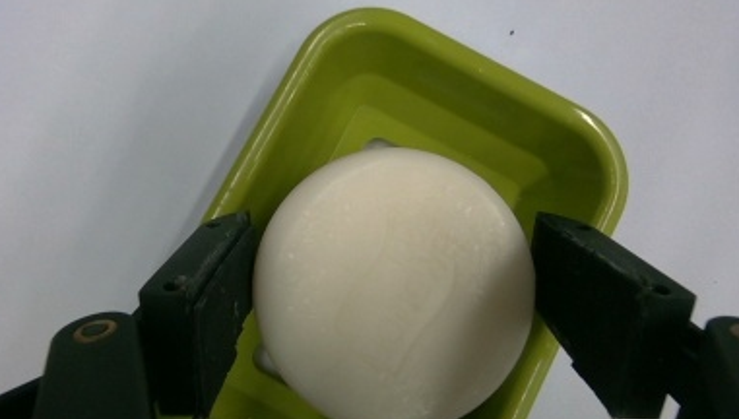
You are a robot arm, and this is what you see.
Q1. For the log: distance between the lime-green dish near (565, 146) and the round cream soap bar near (394, 290)?
A1. about 7.4 cm

Q2. Which of these is closer to the viewer: the spot at (528, 22) or the lime-green dish near (565, 146)?
A2. the lime-green dish near (565, 146)

Q3. Please tell me whether the spot at (435, 134) or the round cream soap bar near (394, 290) is farther from the camera.
A3. the spot at (435, 134)

Q4. Could you figure out which of the spot at (322, 220) and the spot at (119, 390) is farther away?
A4. the spot at (322, 220)

